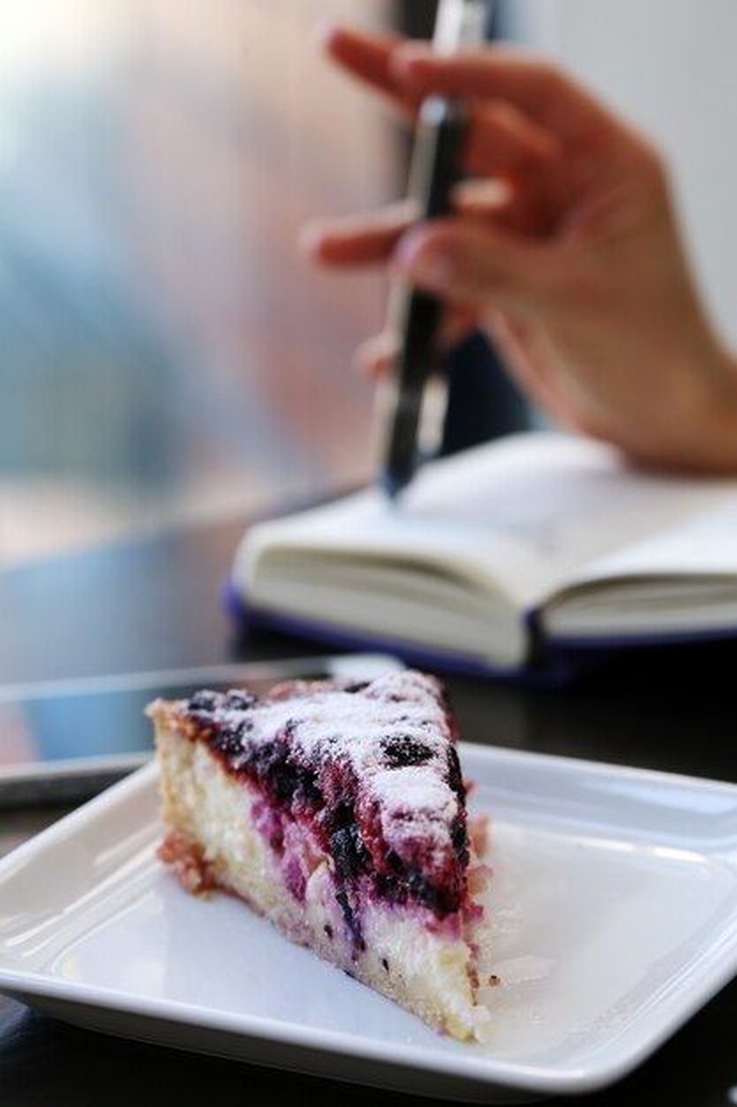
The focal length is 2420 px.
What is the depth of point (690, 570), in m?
0.678
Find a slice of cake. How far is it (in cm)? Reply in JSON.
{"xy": [336, 826], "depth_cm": 53.2}
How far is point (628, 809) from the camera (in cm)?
57.5
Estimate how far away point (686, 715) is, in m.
0.678
